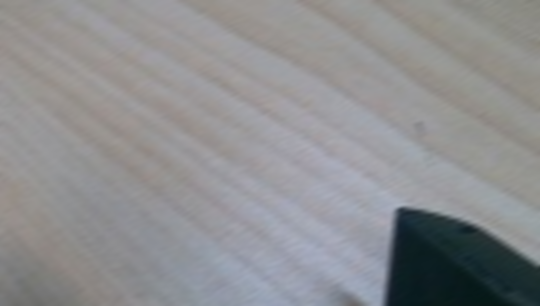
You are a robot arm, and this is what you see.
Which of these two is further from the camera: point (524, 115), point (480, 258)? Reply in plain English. Point (524, 115), by depth.
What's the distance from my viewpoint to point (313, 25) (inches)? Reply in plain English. The depth is 5.9 inches.
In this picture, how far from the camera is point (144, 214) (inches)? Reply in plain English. I'd estimate 4.5 inches.
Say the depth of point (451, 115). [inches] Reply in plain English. I'd say 5.6 inches.
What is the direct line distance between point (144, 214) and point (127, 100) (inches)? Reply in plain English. Just about 1.1 inches.
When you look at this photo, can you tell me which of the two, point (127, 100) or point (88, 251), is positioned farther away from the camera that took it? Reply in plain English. Point (127, 100).
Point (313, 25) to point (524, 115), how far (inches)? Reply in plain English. roughly 1.9 inches
